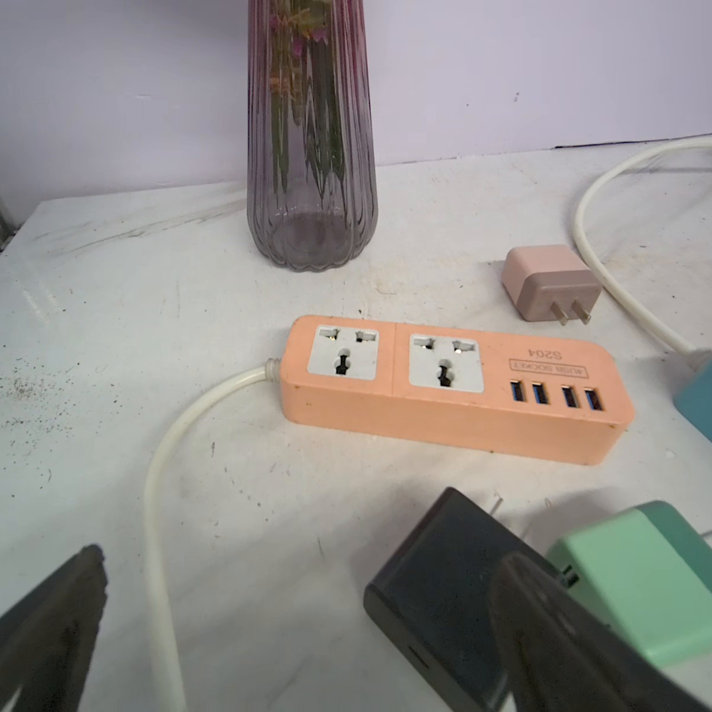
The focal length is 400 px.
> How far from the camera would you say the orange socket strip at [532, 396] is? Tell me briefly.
18.0 cm.
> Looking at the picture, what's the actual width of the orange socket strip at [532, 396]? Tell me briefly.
Something like 5.6 cm.
